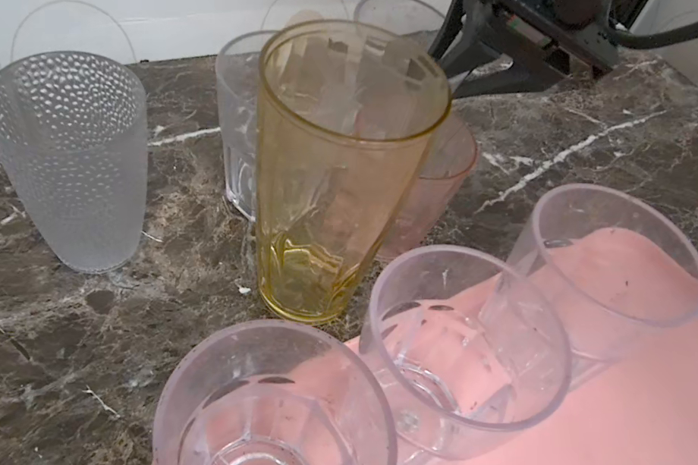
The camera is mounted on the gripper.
- Give an estimate of the distance between the tall amber-yellow translucent tumbler located at [335, 160] and the frosted whitish dimpled tumbler located at [62, 107]. Give it in cm.
= 16.4
- How wide is the frosted whitish dimpled tumbler located at [62, 107] from the gripper's point of view? Give it in cm.
= 6.9
- Give me the range from the camera to the frosted whitish dimpled tumbler located at [62, 107]. Give it in cm.
= 27.5
- For this image, determine the depth of the tall amber-yellow translucent tumbler located at [335, 160]. Give it in cm.
= 20.0
